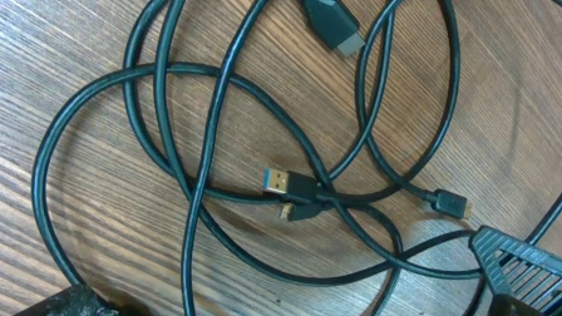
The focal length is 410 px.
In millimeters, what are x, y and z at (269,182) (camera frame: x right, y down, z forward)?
(-6, 13, 223)

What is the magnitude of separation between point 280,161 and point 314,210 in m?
0.036

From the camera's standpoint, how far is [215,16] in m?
0.207

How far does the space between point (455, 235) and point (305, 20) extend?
0.669 feet

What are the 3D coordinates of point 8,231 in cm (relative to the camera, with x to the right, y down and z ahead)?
(-12.8, 3.5, 19.3)

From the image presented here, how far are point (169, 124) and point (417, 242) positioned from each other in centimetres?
20.4

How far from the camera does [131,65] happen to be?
19.2 centimetres

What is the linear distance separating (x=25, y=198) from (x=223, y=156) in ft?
0.315

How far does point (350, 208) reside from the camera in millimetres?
266

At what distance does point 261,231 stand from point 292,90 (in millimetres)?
86

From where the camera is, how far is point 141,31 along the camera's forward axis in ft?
0.624

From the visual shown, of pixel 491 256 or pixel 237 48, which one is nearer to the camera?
pixel 237 48

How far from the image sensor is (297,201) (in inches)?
9.16

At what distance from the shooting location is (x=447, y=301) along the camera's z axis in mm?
333

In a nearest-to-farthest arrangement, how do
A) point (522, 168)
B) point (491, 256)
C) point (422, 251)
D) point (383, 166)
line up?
point (491, 256), point (383, 166), point (422, 251), point (522, 168)

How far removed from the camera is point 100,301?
21.7 cm

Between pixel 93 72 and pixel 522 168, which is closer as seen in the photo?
pixel 93 72

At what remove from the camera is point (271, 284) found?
25.8 cm

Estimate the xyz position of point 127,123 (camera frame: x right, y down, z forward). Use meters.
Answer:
(-0.075, -0.017, 0.203)

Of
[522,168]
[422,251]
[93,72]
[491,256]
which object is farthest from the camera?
[522,168]

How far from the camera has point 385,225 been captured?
279 mm

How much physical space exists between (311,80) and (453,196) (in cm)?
13.6

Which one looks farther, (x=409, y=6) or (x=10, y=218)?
(x=409, y=6)
